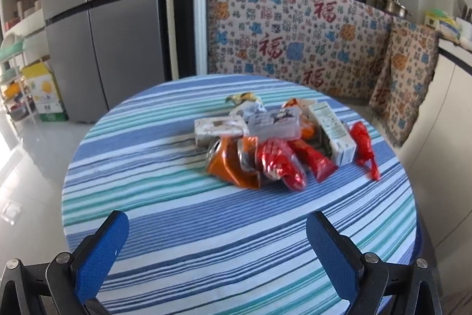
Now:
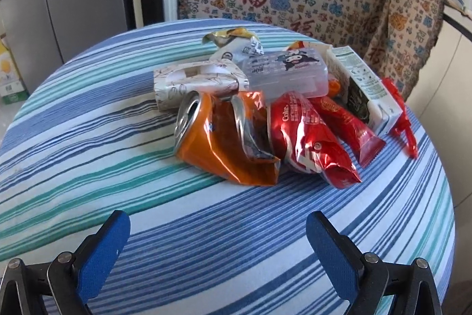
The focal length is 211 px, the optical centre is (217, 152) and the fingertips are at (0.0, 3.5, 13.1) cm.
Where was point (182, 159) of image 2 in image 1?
[210, 172]
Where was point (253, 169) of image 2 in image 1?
[247, 178]
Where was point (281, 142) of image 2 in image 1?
[261, 163]
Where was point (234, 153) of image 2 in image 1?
[237, 169]
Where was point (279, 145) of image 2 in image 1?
[260, 165]
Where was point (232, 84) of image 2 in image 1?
[240, 133]
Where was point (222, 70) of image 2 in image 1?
[235, 123]
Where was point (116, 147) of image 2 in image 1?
[170, 164]
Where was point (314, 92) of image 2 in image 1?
[291, 137]
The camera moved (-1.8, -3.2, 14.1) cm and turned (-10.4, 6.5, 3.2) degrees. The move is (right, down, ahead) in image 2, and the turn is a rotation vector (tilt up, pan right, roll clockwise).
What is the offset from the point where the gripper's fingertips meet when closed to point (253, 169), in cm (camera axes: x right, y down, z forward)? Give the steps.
Match in image 1: (247, 178)
Lens distortion: small
With the camera's turn undone = (247, 178) rotated by (10.4, -6.5, -3.2) degrees = (223, 138)
Disparity in y = 138 - 169 = -31 px
Pixels from centre = 138 - 152 = -14 px
Depth = (focal length * move down - pixels from centre * move ahead) / disparity = (211 * (-3.2) - (-14) * 14.1) / (-31) = (-675.2 - (-197.4)) / (-31) = -477.8 / (-31) = 15.4 cm
Right of the camera = (x - centre x) * depth / focal length = (253 - 217) * 15.4 / 211 = 2.6 cm
Down from the camera = (y - centre y) * depth / focal length = (169 - 152) * 15.4 / 211 = 1.2 cm
Offset = (right, down, depth) - fingertips = (2.6, 1.2, 15.4) - (0.0, 3.5, 13.1) = (2.6, -2.3, 2.3) cm
Would the fingertips close on that exact spot? no
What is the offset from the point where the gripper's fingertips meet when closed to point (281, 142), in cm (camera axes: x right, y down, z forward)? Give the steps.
Match in image 1: (261, 163)
Lens distortion: small
With the camera's turn undone = (261, 163) rotated by (10.4, -6.5, -3.2) degrees = (236, 123)
Disparity in x = 236 - 281 = -45 px
Pixels from centre = 236 - 217 = 19 px
Depth = (focal length * move right - pixels from centre * move ahead) / disparity = (211 * (-1.8) - 19 * 14.1) / (-45) = (-379.8 - 267.9) / (-45) = -647.7 / (-45) = 14.4 cm
Right of the camera = (x - centre x) * depth / focal length = (281 - 217) * 14.4 / 211 = 4.4 cm
Down from the camera = (y - centre y) * depth / focal length = (142 - 152) * 14.4 / 211 = -0.7 cm
Offset = (right, down, depth) - fingertips = (4.4, -0.7, 14.4) - (0.0, 3.5, 13.1) = (4.4, -4.2, 1.3) cm
Would the fingertips close on that exact spot? no
